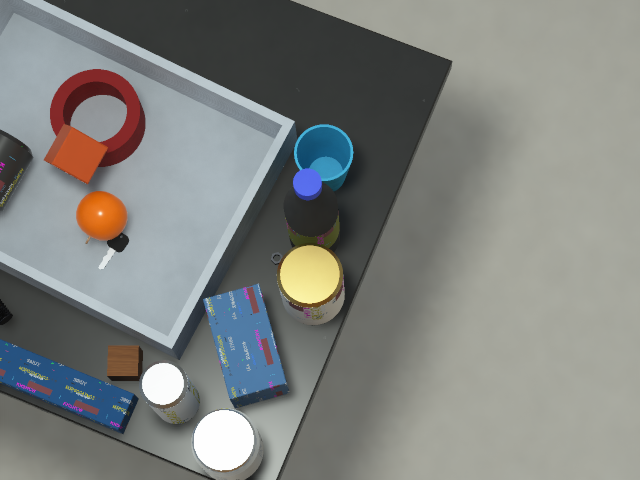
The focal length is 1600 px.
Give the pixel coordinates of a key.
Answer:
(114, 247)

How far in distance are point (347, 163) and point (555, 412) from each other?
2.526 feet

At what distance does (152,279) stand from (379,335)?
682mm

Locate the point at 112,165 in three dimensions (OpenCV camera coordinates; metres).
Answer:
(-0.250, -0.090, 1.930)

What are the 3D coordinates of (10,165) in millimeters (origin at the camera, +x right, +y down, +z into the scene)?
(-360, -87, 1869)

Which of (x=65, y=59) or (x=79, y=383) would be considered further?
(x=65, y=59)

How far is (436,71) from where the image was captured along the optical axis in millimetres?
1950

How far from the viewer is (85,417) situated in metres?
1.837

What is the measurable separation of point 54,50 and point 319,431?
797 millimetres

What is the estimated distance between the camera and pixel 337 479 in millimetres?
2451

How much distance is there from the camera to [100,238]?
73.75 inches

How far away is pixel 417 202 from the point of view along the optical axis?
2553 millimetres

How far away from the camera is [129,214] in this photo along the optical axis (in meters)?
1.915

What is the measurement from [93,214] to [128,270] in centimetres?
8.6

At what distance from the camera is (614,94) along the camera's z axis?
2587 mm

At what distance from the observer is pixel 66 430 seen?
248.2 centimetres

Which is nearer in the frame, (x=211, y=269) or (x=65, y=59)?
(x=211, y=269)

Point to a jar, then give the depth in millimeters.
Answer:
[227, 445], 1751 millimeters
